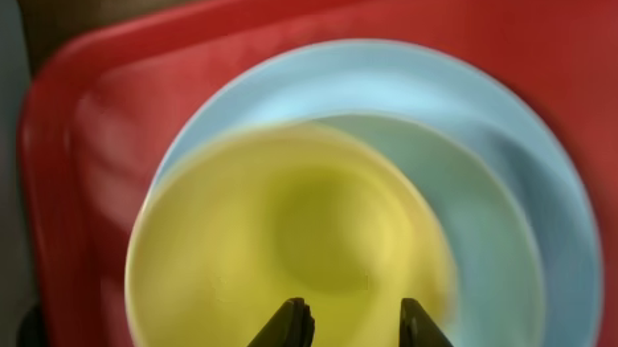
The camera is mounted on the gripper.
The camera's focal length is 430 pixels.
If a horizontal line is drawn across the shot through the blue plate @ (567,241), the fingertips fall below it.
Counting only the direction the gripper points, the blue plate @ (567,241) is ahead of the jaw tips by 7cm.
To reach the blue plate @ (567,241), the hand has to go right.
